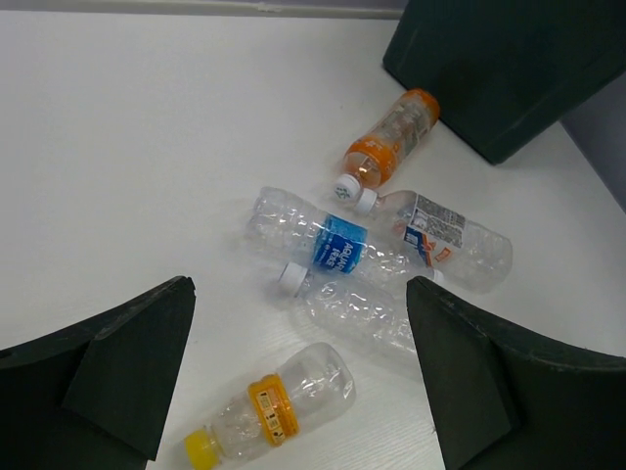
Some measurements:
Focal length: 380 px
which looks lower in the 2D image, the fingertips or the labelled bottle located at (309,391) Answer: The labelled bottle located at (309,391)
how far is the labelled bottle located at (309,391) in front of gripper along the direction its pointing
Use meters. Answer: 0.037 meters
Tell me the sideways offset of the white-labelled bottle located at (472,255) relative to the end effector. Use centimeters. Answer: Right by 18.7 centimeters
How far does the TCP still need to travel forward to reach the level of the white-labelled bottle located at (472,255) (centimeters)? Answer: 18.0 centimeters
